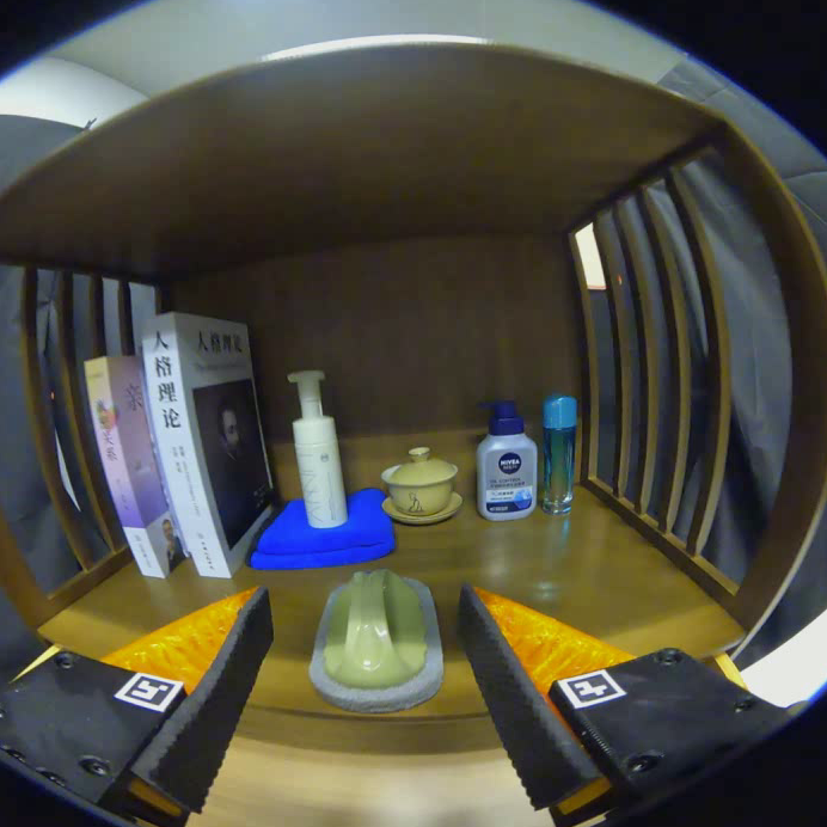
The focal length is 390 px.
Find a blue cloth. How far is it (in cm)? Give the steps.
Pixel: (294, 545)
Edges: (257, 542), (391, 521)
Size in the image = √((391 − 257)² + (542 − 521)²) = 136 px
Real size ≈ 12.6 cm
Distance from the camera = focal length × real size ÷ size in the image = 390 × 12.6 ÷ 136 = 36.1 cm
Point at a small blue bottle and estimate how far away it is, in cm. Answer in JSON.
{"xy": [559, 410], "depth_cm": 34.4}
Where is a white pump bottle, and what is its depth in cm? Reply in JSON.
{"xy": [316, 440], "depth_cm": 36.8}
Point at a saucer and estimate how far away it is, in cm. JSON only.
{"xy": [453, 506], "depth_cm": 39.5}
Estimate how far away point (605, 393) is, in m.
0.380
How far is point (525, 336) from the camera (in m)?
0.416
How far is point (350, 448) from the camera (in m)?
0.469
